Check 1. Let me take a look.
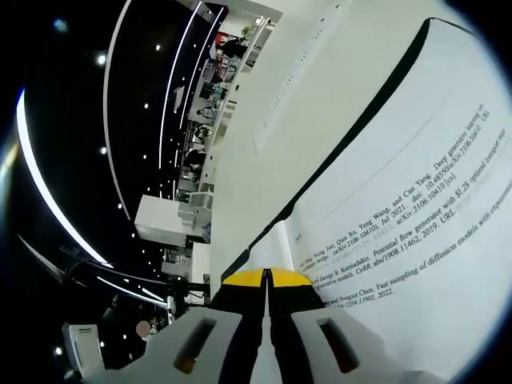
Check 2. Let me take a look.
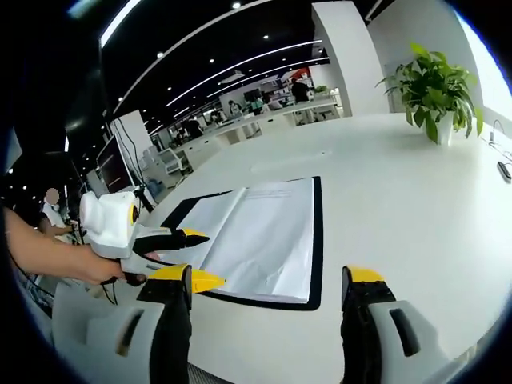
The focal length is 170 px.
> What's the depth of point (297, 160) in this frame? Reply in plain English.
Somewhere near 54.2 centimetres.
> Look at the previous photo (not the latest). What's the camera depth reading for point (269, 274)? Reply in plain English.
It's about 10.3 centimetres away.
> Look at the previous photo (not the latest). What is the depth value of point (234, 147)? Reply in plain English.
48.0 centimetres.
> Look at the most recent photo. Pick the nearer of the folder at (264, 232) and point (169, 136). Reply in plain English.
That's the folder at (264, 232).
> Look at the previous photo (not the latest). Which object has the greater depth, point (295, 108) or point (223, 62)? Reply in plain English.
It would be point (223, 62).
